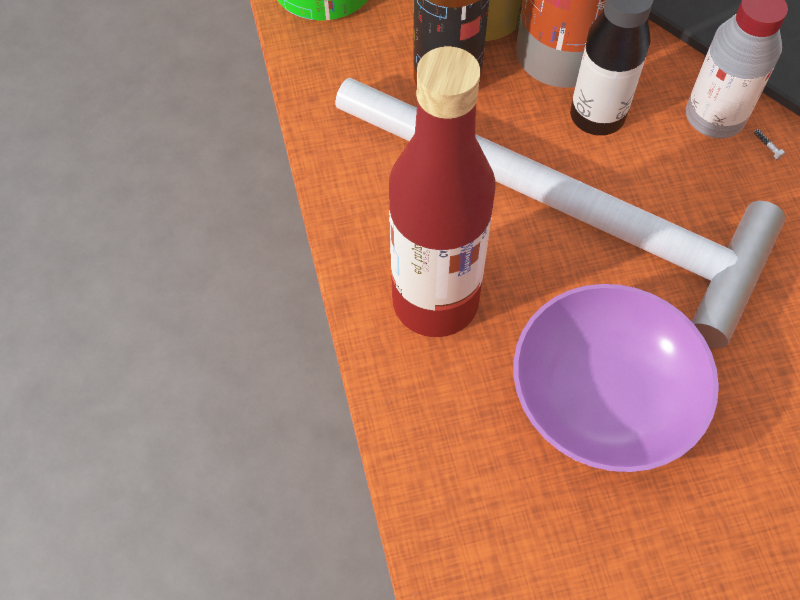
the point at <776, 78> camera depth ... 72.8 cm
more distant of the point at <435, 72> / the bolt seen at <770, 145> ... the bolt seen at <770, 145>
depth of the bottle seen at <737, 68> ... 65.2 cm
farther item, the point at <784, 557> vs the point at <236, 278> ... the point at <236, 278>
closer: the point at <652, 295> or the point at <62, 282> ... the point at <652, 295>
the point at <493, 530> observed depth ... 58.1 cm
